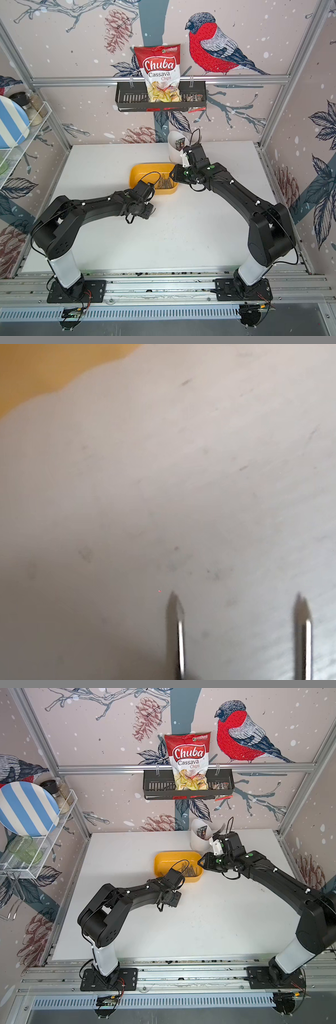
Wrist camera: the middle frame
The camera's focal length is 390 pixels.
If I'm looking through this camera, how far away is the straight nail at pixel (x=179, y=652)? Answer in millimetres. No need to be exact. About 88 mm.
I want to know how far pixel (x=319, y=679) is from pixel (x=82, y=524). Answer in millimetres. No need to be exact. About 63 mm.
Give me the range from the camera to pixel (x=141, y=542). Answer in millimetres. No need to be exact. About 87 mm.
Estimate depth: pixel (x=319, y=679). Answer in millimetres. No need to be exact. About 90 mm.
